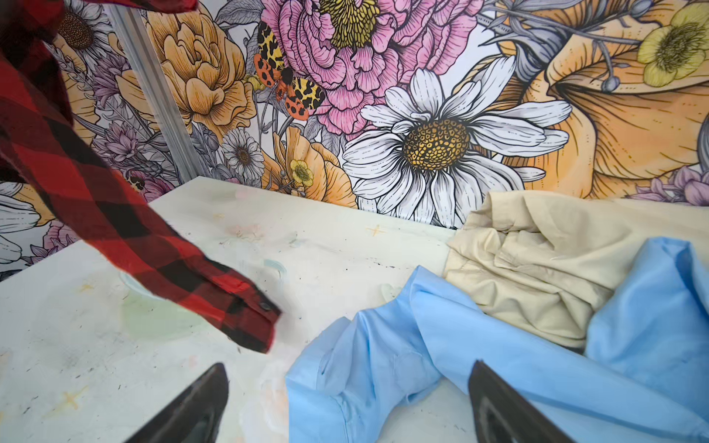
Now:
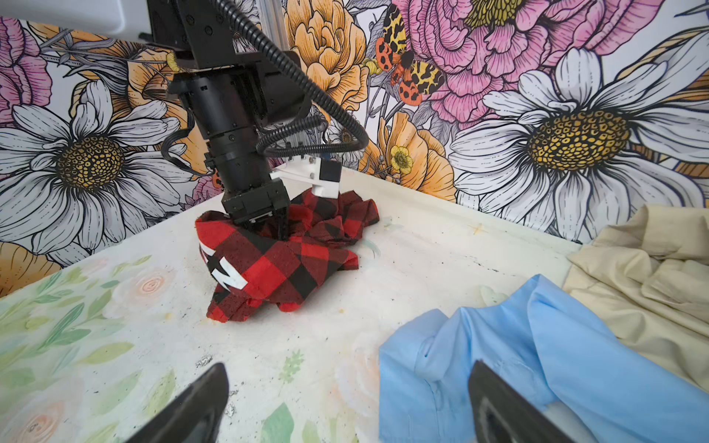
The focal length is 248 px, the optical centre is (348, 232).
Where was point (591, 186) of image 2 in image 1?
[453, 181]
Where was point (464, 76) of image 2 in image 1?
[341, 92]
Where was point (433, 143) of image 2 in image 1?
[327, 154]
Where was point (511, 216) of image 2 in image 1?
[403, 213]
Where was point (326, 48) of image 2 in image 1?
[203, 63]
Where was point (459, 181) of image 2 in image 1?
[357, 187]
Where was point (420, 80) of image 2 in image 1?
[303, 95]
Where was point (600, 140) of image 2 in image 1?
[452, 143]
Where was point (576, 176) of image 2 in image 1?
[442, 174]
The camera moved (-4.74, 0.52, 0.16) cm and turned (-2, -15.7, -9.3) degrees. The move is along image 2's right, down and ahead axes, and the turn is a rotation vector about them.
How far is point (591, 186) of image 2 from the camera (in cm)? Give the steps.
Same point in image 1: (453, 181)
Lens distortion: small
Corrected for the turn = (453, 181) rotated by (2, 15.7, 9.3) degrees = (557, 189)
Disparity in x = 557 - 591 = -34 px
Pixels from centre = 557 - 348 = 209 px
Depth = (focal length * move right - pixels from centre * move ahead) / disparity = (248 * (-4.74) - 209 * 0.16) / (-34) = (-1175.52 - 33.44) / (-34) = -1208.96 / (-34) = 35.6 cm
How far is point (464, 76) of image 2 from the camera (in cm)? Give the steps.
Same point in image 1: (341, 92)
Lens distortion: small, but non-square pixels can throw off triangulation
Estimated depth: about 40.2 cm
